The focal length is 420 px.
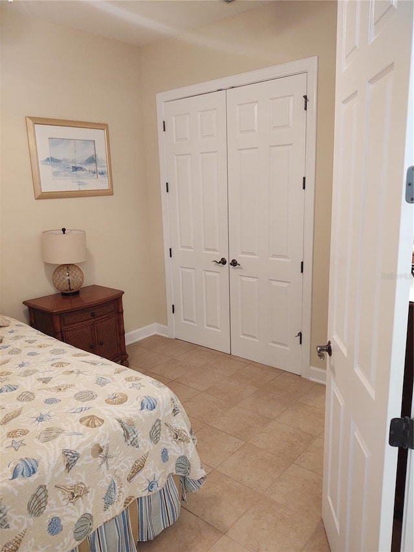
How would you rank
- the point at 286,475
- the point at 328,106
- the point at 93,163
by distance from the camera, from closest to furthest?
the point at 286,475 < the point at 328,106 < the point at 93,163

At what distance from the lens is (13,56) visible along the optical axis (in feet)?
10.1

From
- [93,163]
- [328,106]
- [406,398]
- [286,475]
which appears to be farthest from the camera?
[93,163]

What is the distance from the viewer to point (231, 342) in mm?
3836

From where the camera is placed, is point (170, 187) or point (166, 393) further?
point (170, 187)

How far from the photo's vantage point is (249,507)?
6.84 ft

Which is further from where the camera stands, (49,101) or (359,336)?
(49,101)

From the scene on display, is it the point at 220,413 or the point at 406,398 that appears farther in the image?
the point at 220,413

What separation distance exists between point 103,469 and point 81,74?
125 inches

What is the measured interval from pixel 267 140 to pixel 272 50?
628mm

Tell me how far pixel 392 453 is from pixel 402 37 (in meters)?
0.96

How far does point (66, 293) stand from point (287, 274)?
1777mm

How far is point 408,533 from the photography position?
1055 millimetres

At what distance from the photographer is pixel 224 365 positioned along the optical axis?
12.0 ft

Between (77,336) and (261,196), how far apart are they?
70.4 inches

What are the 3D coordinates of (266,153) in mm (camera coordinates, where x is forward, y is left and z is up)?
(3268, -462, 945)

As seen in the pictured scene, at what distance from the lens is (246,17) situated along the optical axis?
3.18m

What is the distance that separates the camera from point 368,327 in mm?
1180

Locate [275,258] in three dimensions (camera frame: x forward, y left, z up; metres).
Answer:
(3.39, -0.55, 0.14)

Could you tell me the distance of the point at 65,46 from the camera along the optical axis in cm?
339

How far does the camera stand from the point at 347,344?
4.66 feet

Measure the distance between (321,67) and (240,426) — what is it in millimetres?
2474

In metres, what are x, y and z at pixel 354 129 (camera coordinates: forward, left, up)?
(1.32, -0.46, 0.46)
